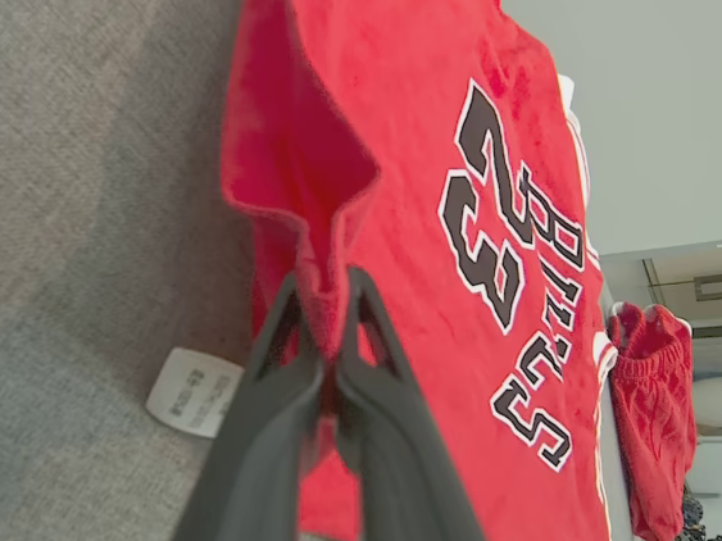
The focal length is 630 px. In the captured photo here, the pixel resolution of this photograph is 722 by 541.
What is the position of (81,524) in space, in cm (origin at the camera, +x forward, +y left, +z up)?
(12.1, 5.6, -5.1)

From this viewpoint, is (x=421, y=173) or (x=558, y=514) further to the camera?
(x=558, y=514)

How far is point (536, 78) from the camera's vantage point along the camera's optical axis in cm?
33.2

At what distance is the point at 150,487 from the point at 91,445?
0.019 m

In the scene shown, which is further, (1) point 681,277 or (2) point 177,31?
(1) point 681,277

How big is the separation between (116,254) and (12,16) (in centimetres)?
4.8

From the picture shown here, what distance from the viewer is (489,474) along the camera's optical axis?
25.3 centimetres

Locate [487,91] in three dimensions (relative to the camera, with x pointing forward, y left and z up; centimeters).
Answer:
(28.1, -5.6, 8.0)

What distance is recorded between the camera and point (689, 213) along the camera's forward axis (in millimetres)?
912

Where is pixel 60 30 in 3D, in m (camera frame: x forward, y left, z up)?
(0.112, 0.057, 0.046)

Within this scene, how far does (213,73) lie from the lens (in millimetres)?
145

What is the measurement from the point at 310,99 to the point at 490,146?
161 millimetres

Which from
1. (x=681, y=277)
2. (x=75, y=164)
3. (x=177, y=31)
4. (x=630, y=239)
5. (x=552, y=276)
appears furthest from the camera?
(x=681, y=277)

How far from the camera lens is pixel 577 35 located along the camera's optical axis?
743 mm

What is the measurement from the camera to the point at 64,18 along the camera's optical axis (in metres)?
0.113

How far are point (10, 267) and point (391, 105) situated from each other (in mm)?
136

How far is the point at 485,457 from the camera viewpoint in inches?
9.97

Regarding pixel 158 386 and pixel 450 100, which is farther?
pixel 450 100

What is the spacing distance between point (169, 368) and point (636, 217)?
3.018 feet

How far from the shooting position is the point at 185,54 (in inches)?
5.41

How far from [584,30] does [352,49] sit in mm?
642

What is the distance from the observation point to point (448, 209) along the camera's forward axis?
23.7cm

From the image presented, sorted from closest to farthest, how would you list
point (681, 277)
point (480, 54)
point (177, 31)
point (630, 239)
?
point (177, 31) → point (480, 54) → point (630, 239) → point (681, 277)
